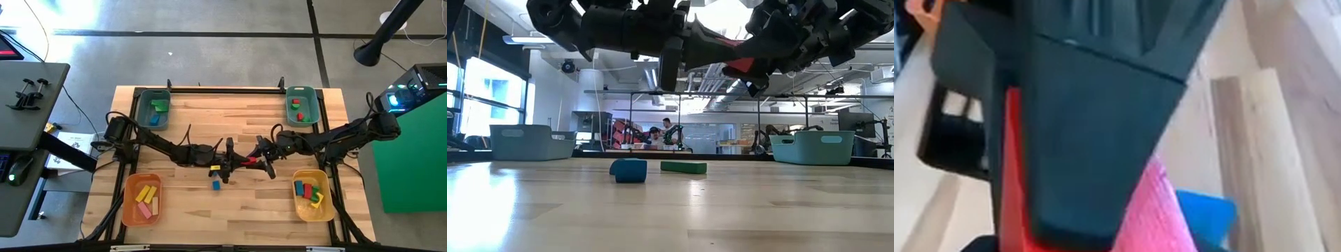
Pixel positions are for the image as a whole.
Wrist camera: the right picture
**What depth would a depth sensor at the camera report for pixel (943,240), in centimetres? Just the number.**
34.7

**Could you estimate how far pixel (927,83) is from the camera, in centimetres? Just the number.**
53.0

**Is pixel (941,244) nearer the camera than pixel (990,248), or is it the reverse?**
pixel (990,248)

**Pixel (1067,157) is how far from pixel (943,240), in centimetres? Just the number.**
29.1

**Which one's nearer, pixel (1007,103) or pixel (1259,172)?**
pixel (1007,103)

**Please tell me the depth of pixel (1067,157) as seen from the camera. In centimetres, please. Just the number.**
8.7

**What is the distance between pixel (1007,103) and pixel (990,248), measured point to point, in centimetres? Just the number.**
3.2

